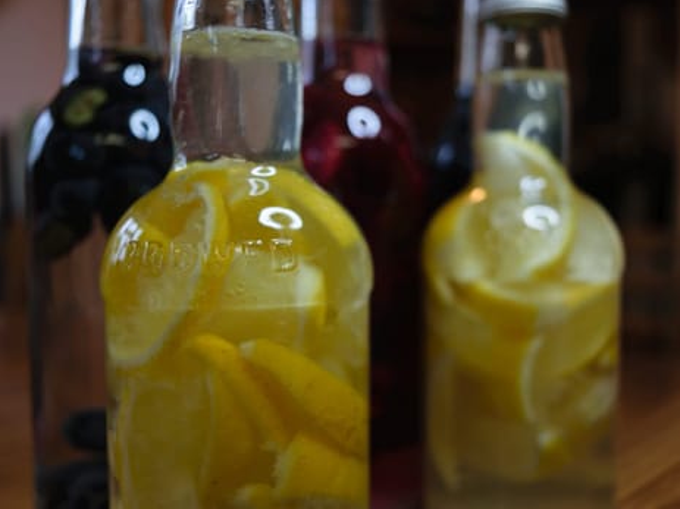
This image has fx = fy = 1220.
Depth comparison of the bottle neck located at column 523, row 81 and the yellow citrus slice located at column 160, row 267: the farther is the bottle neck.
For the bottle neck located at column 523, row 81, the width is 0.035 meters.
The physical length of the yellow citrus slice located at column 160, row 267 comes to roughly 0.059 meters.
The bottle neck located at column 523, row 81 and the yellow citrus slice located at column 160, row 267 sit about 0.176 meters from each other.
